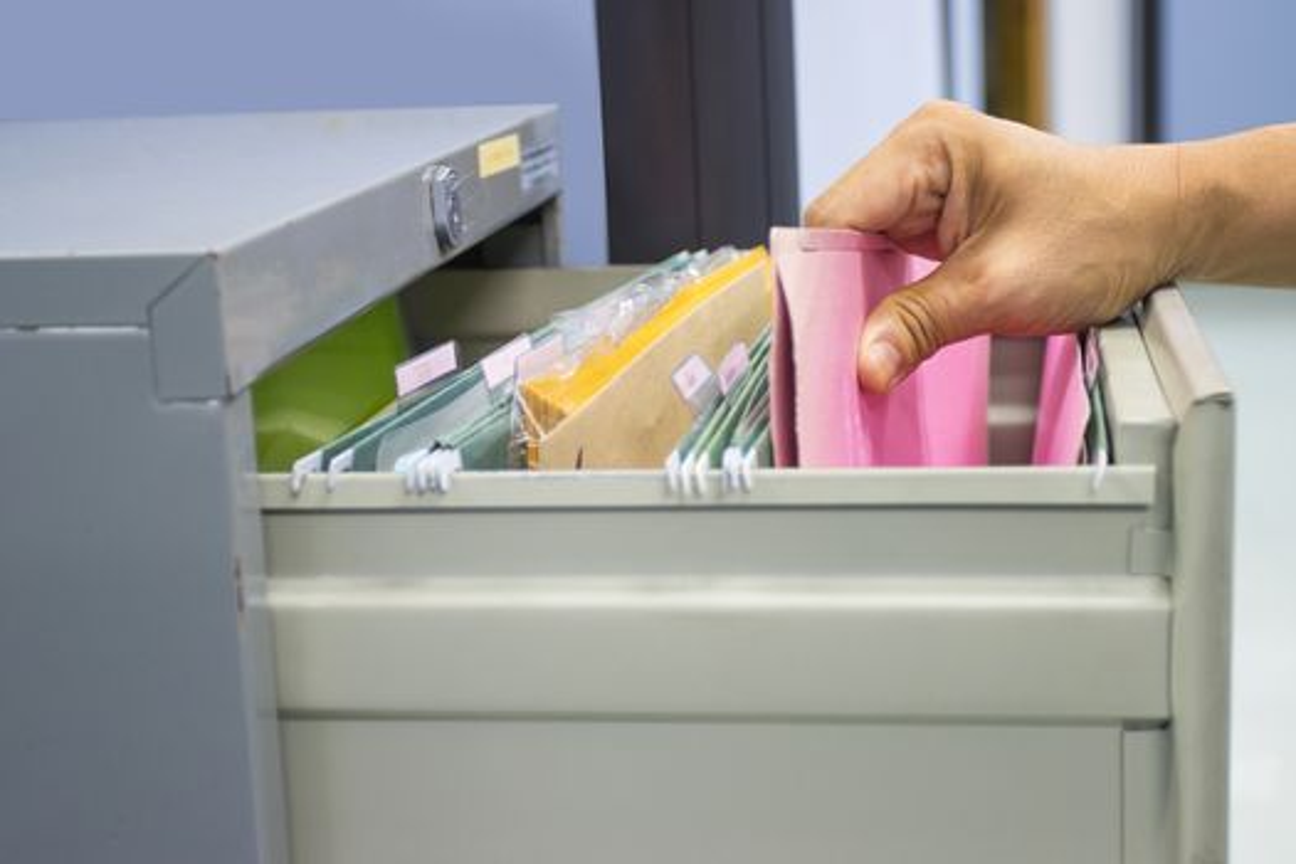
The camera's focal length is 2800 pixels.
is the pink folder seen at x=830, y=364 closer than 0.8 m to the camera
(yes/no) no
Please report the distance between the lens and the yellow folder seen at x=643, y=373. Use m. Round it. 1.34
